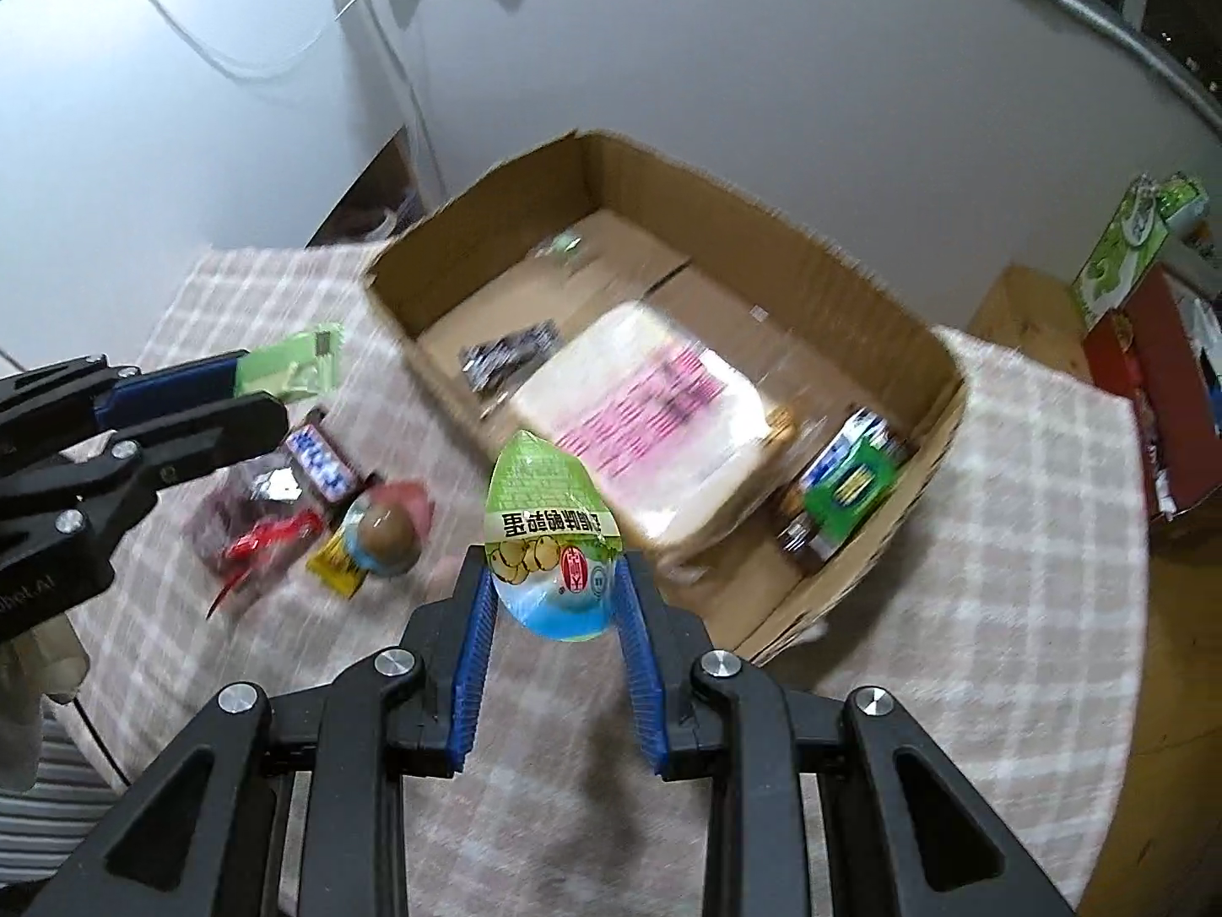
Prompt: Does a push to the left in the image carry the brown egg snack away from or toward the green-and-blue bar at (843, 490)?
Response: away from

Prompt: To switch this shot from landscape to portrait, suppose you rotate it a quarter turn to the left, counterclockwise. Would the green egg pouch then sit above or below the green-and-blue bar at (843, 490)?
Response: below

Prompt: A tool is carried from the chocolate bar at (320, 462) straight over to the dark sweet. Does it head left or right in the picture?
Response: right

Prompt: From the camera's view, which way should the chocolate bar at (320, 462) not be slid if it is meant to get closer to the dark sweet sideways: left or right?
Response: left

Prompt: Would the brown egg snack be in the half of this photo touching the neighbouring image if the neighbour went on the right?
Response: no

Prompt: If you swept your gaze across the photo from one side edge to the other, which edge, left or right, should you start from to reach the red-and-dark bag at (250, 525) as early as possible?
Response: left

